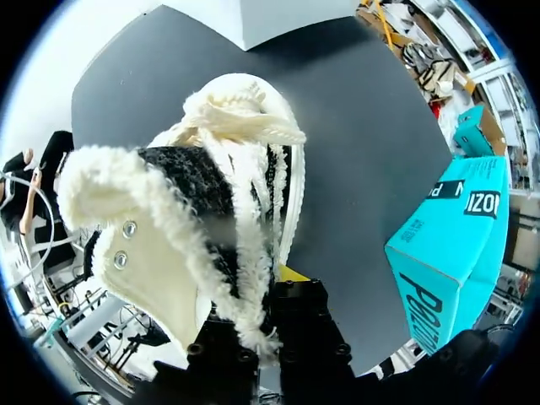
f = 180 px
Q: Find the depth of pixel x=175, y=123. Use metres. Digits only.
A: 0.207
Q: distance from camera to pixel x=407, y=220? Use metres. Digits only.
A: 0.229
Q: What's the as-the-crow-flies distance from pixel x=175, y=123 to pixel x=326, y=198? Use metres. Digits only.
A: 0.231
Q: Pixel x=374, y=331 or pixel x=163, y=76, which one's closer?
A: pixel x=163, y=76
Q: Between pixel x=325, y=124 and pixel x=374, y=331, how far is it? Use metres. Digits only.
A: 0.402
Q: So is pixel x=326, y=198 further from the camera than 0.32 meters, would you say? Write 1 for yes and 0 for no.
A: 0
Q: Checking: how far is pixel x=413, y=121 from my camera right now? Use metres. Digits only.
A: 0.221
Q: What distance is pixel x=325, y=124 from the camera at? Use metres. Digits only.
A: 0.218
